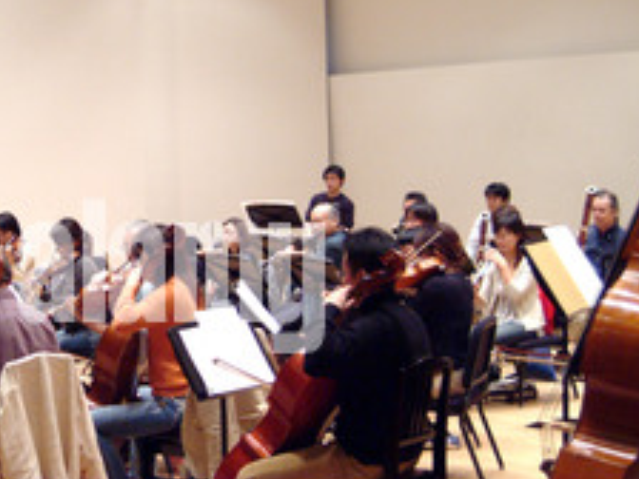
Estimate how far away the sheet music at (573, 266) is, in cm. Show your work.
Endpoints: (566, 225), (583, 308)
Real size ≈ 39.7 cm
Size in pixels = √((583 - 566)² + (308 - 225)²) = 85 px
Focal length ≈ 1220 px
Depth = focal length × real size / size in pixels = 1220 × 39.7 / 85 = 569.8 cm
